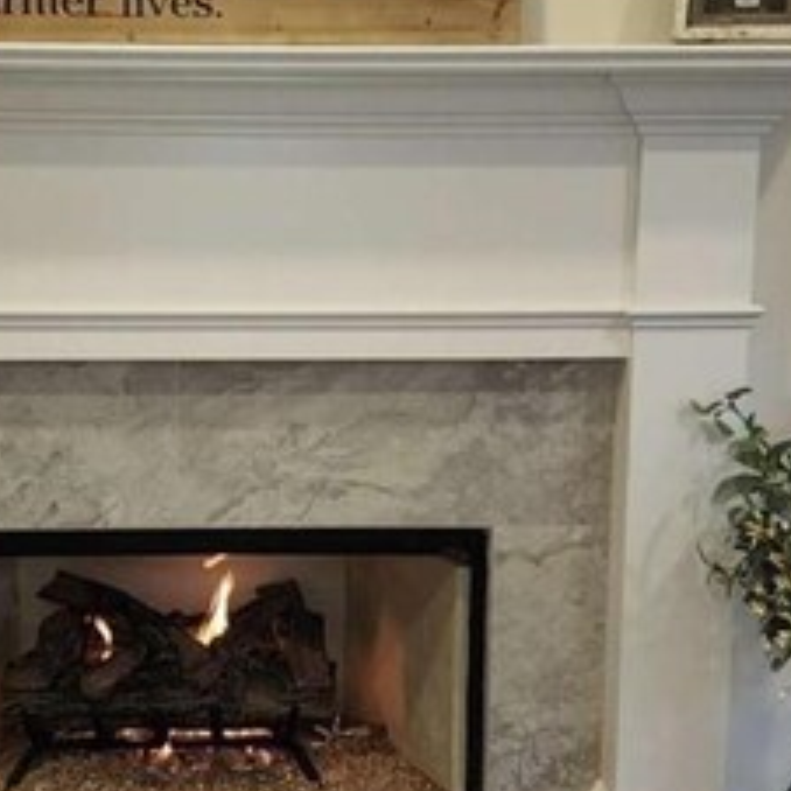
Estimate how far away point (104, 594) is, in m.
2.355
